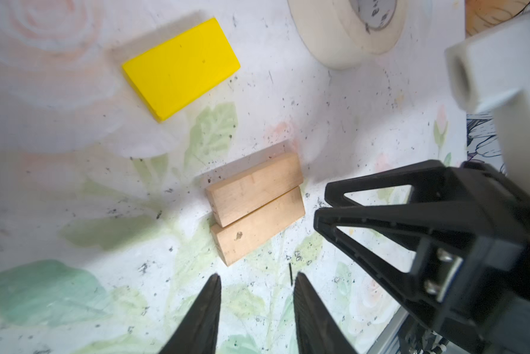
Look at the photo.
Question: what correction lines the end effector up with the masking tape roll? horizontal and vertical
A rough figure will do. Answer in a sentence.
Answer: Move the gripper 3 inches right and 4 inches up.

Question: Looking at this photo, what's the depth of the masking tape roll? A rough figure will do. Answer in a sentence.
Answer: I'd estimate 6 inches.

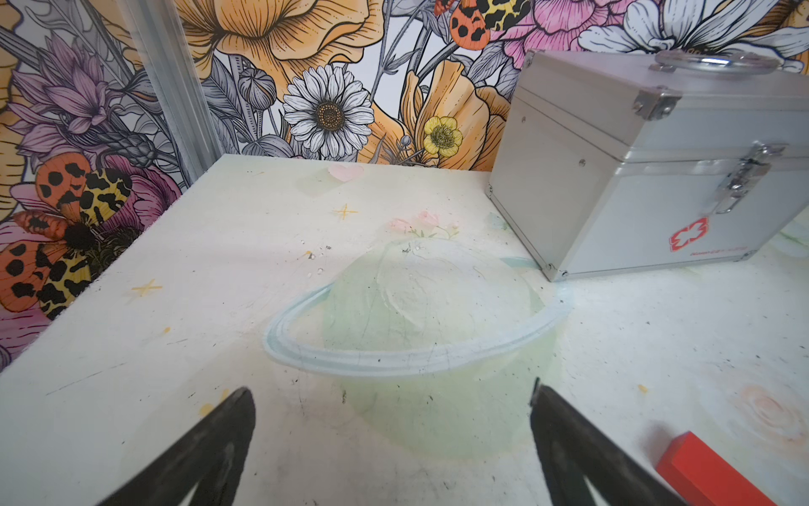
Question: what correction lines the end effector up with the red block? horizontal and vertical
A rough figure will do. Answer in a sentence.
Answer: Move the gripper 7 inches right and 4 inches down.

Question: Looking at this photo, what's the depth of the red block? A rough figure will do. Answer in a sentence.
Answer: I'd estimate 6 inches.

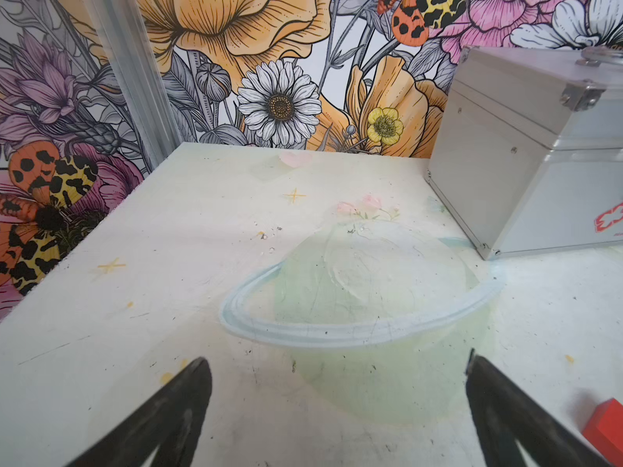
Question: what correction lines the end effector up with the red block? horizontal and vertical
A rough figure will do. Answer in a sentence.
Answer: Move the gripper 7 inches right and 4 inches down.

Question: Looking at this photo, what's the depth of the red block? A rough figure will do. Answer in a sentence.
Answer: I'd estimate 6 inches.

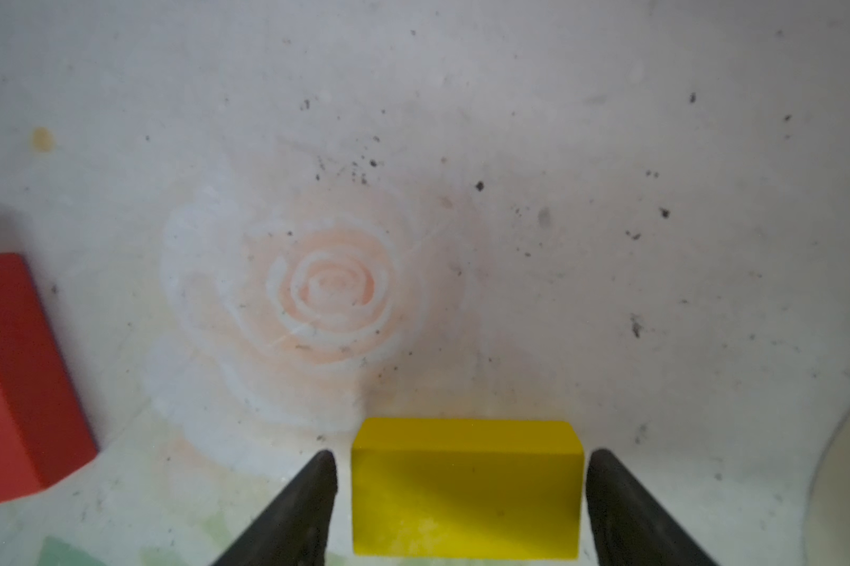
Question: Looking at this photo, what's the depth of the yellow block? A rough figure will do. Answer in a sentence.
Answer: I'd estimate 4 inches.

